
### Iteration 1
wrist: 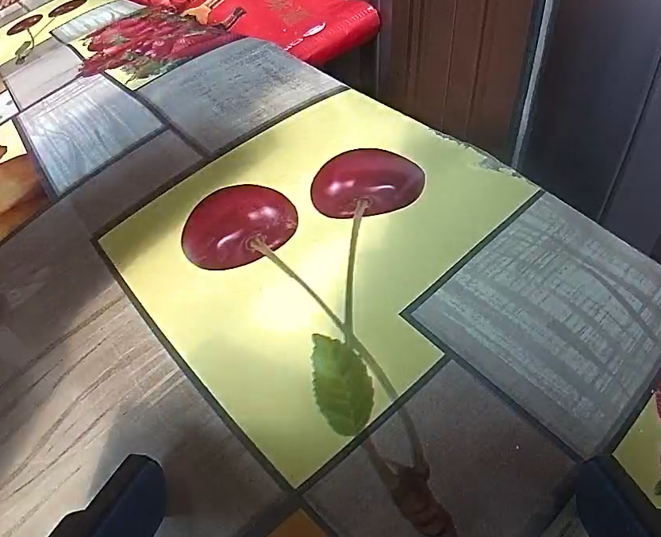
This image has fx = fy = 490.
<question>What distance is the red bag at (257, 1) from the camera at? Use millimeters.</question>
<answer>567 mm.</answer>
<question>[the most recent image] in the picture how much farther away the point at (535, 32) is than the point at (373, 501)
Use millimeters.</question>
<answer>157 mm.</answer>
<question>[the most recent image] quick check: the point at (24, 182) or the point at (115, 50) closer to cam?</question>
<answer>The point at (24, 182).</answer>

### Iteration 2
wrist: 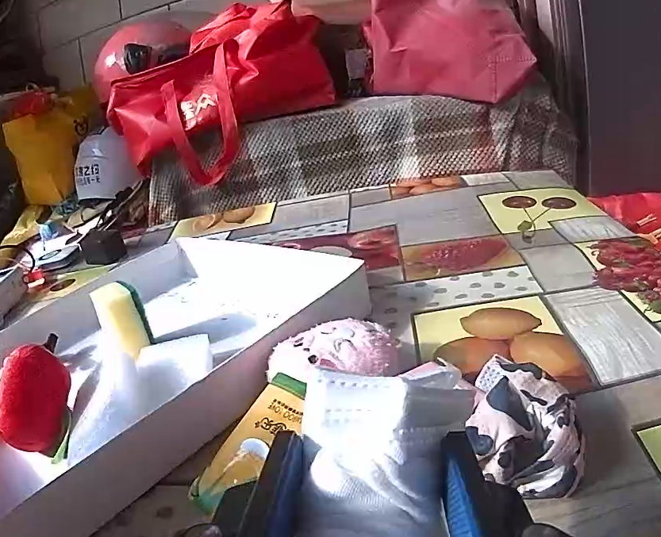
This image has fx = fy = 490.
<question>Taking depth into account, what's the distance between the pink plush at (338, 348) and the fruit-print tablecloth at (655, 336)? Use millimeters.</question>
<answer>202 mm.</answer>

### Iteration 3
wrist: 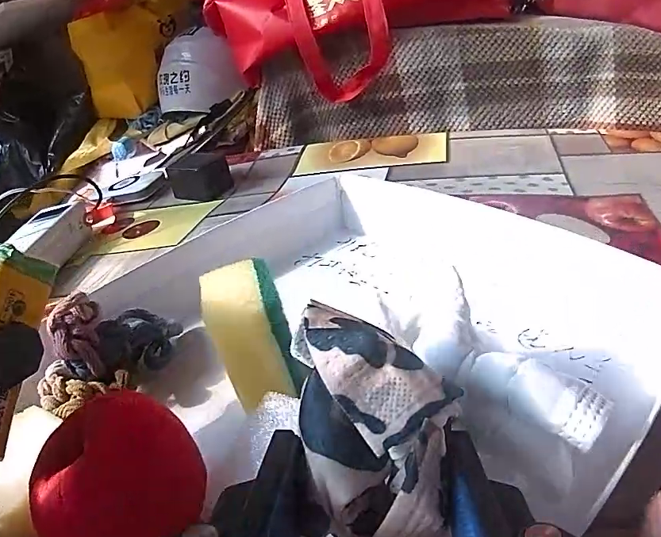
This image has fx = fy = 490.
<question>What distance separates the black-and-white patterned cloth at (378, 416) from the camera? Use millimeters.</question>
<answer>100 mm.</answer>
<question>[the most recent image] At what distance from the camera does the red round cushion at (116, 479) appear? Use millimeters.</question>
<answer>123 mm.</answer>
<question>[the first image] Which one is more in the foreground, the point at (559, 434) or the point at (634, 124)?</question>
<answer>The point at (559, 434).</answer>
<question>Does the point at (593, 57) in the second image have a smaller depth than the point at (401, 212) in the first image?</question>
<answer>No.</answer>
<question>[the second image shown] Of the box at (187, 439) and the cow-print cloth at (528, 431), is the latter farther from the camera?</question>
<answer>No.</answer>
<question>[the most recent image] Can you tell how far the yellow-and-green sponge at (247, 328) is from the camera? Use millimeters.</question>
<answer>174 mm.</answer>
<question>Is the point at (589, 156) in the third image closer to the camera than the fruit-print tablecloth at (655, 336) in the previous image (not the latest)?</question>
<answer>No.</answer>
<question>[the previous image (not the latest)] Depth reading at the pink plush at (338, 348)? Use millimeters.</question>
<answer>258 mm.</answer>
